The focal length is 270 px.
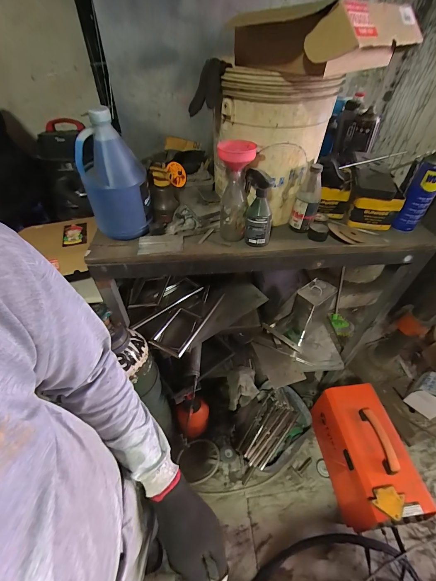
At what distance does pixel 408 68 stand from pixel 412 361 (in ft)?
5.10

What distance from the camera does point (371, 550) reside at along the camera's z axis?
101.8 cm

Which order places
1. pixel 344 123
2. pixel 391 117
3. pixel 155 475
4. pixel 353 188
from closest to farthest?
pixel 155 475 → pixel 353 188 → pixel 344 123 → pixel 391 117

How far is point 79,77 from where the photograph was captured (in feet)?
3.45

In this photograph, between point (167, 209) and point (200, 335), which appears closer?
point (167, 209)

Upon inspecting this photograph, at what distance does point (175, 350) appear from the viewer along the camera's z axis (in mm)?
817

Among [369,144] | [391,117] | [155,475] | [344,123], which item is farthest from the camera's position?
[391,117]

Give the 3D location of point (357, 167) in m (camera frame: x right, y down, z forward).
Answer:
(0.392, -0.345, 0.746)

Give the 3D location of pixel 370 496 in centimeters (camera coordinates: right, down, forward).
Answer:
(50.7, 68.5, 88.6)

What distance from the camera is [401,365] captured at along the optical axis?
152.8 centimetres

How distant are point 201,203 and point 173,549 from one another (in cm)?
70.9

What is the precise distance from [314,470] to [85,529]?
1266 mm

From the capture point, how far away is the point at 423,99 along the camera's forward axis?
114.9cm

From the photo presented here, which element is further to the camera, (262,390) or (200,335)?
(262,390)

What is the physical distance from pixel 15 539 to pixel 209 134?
0.85 m

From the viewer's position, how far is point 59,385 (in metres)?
0.36

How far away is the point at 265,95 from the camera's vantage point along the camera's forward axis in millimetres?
518

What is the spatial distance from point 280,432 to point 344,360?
427mm

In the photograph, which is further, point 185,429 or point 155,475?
point 185,429

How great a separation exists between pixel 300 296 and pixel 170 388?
65.0 cm

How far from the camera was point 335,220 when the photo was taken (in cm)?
77.5

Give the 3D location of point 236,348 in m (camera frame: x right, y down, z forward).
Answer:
(0.081, 0.260, 1.191)

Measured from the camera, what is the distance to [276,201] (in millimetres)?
695
